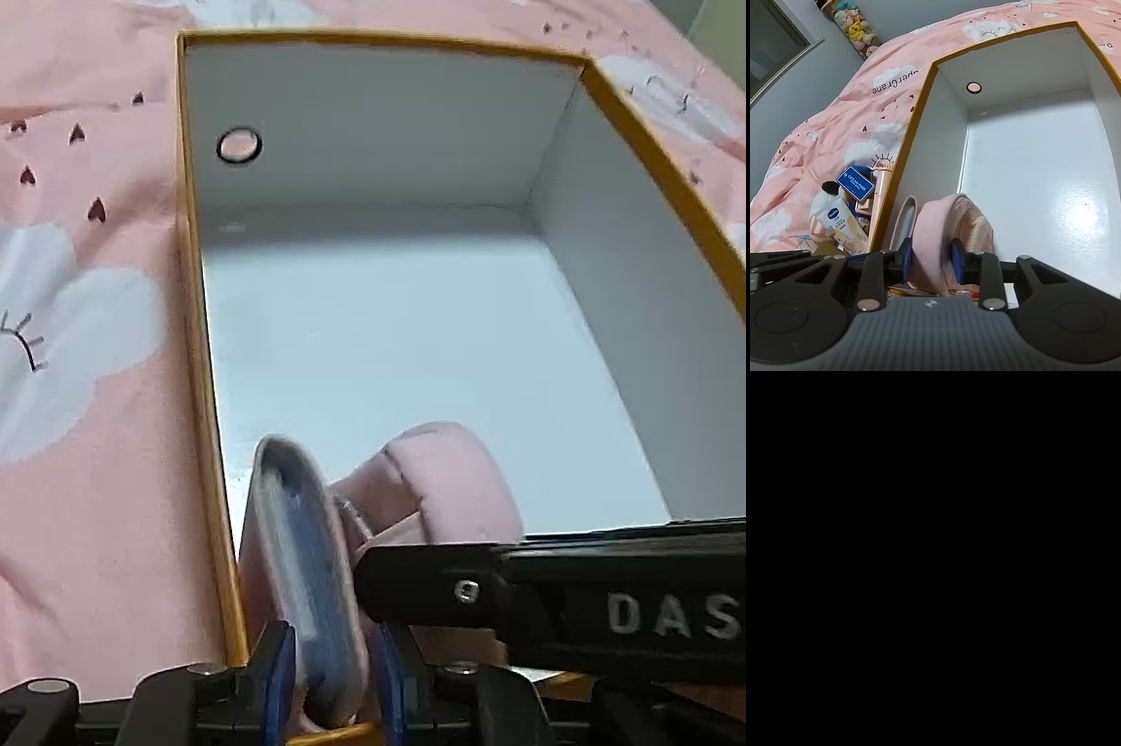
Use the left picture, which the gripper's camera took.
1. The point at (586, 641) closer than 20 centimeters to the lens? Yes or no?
Yes.
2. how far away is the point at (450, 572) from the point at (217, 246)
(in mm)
About 277 millimeters.
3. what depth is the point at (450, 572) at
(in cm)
About 14.3 centimeters.
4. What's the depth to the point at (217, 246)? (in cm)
About 37.9 centimeters.
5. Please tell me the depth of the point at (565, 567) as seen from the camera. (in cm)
About 10.9 centimeters.
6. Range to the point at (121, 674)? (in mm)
About 241 millimeters.
